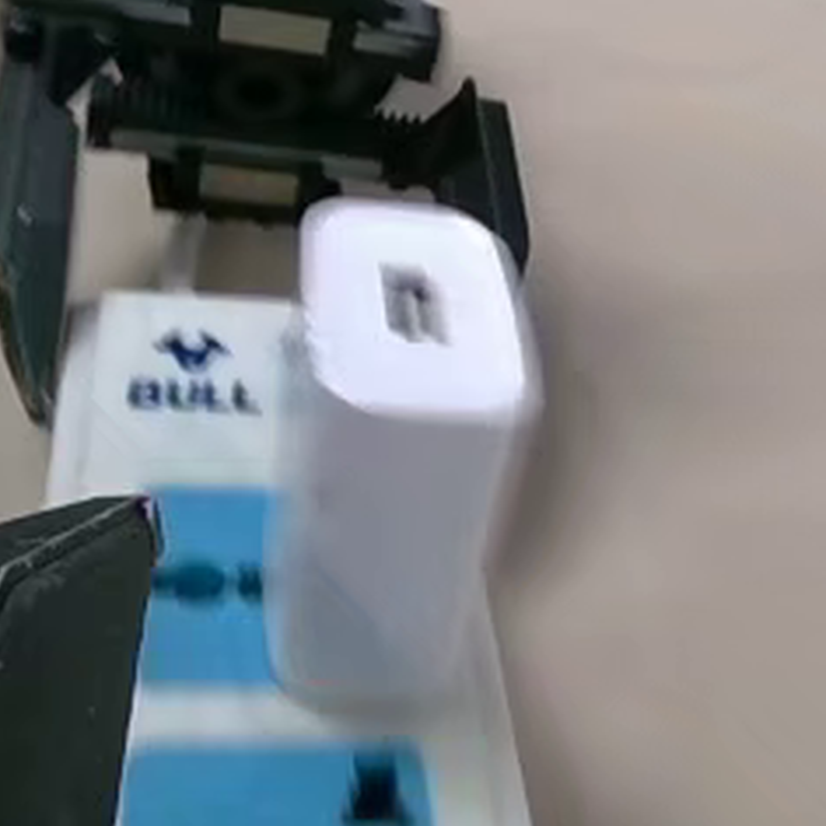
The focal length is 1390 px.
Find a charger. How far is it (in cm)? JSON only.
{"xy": [393, 453], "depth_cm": 14.5}
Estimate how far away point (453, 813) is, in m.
0.161
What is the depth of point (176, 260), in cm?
27.0
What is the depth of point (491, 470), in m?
0.148
